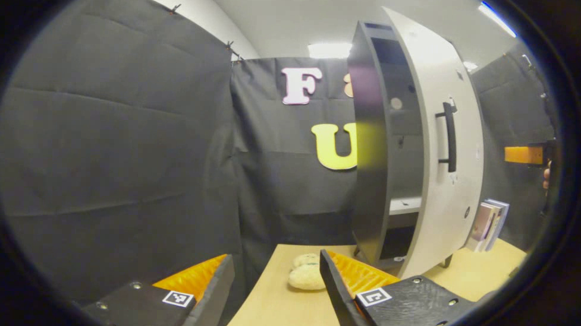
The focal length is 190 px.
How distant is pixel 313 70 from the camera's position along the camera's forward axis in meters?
1.422

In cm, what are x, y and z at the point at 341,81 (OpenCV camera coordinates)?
(43.8, -75.6, 139.5)

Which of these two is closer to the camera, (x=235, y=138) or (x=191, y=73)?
(x=191, y=73)

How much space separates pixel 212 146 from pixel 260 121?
437mm

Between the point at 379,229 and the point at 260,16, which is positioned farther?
the point at 260,16

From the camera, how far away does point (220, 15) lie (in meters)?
1.798

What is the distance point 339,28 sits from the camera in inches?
90.42

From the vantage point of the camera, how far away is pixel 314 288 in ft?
1.952

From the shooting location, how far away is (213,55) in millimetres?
1100

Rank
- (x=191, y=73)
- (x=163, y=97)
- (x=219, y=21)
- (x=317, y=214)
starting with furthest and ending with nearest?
(x=219, y=21), (x=317, y=214), (x=191, y=73), (x=163, y=97)

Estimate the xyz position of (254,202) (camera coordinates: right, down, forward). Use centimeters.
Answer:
(-24.3, 31.1, 127.5)

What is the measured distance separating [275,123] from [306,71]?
0.612 metres

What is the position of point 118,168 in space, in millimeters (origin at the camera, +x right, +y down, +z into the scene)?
(-610, 32, 474)

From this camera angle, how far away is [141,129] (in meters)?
0.582

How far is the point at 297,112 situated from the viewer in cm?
136.1

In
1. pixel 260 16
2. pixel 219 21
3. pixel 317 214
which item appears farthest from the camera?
pixel 260 16

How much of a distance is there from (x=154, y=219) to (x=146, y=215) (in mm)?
47

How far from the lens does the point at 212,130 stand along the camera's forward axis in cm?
108.6

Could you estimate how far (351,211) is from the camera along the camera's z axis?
1254mm

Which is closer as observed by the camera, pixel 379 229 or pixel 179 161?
pixel 379 229

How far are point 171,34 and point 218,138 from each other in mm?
819

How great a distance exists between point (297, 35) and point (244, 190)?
9.978ft

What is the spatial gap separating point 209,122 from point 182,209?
61.0cm
